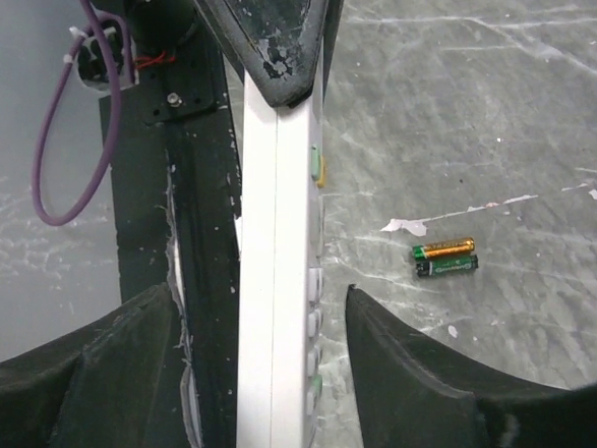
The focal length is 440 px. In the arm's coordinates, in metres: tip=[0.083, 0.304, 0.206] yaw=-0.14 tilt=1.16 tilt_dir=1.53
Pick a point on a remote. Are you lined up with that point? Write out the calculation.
Remote: pixel (278, 295)
Spot straight below the gripper: (325, 337)
Gap right in the image ≈ 0.014 m (measured parallel to the ground, though from here the point appears left of the landing spot)
Gap up in the image ≈ -0.004 m
Image right, in the arm's axes = (cos(yaw), sin(yaw)) = (cos(-0.14), sin(-0.14)) = (0.990, -0.140)
Image up, in the arm's axes = (-sin(yaw), cos(yaw)) = (0.140, 0.990)
Move = gap right · image right + gap up · image up = 0.014 · (0.990, -0.140) + (-0.004) · (0.140, 0.990) = (0.013, -0.006) m
New position = tip + move = (0.083, 0.304) + (0.013, -0.006) = (0.096, 0.298) m
Distance to move = √(0.013² + (-0.006)²) = 0.014 m
Lined up (within 0.02 m)? 0.014 < 0.02, so yes
